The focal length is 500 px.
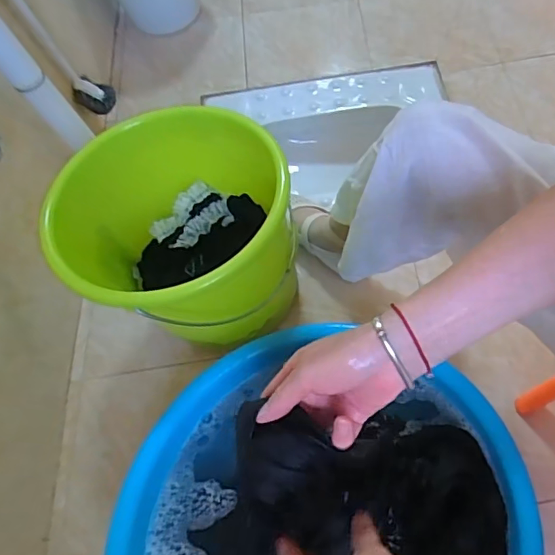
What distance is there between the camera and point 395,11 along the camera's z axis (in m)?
1.20

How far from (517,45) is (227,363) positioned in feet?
3.25

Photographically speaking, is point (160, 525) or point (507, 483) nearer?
point (507, 483)

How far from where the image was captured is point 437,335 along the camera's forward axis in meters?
0.35

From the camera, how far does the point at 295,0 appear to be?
1.23 metres

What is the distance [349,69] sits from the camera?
115.0 centimetres

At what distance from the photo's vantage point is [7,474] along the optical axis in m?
0.80

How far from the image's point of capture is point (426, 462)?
0.59 m

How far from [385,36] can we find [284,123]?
1.151 ft

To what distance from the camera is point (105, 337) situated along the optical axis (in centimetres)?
96.3

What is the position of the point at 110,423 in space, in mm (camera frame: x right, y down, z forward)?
(-256, 233, 906)

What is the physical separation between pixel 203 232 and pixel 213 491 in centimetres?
39.2

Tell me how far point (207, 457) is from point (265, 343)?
16.7cm

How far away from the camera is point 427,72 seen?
1.10m

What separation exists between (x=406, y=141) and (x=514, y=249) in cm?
19.9

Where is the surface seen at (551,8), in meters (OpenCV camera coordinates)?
(0.681, -0.671, 1.083)

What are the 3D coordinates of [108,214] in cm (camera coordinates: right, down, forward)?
(-25.5, -10.5, 86.1)

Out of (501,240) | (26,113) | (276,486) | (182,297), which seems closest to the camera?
(501,240)

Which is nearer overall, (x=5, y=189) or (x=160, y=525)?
(x=160, y=525)

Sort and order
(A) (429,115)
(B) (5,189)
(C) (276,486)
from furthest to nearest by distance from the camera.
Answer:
(B) (5,189) → (A) (429,115) → (C) (276,486)

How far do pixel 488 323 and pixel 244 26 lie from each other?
1118 millimetres

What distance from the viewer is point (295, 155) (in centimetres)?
117.2

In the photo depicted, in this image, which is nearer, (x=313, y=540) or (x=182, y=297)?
(x=313, y=540)
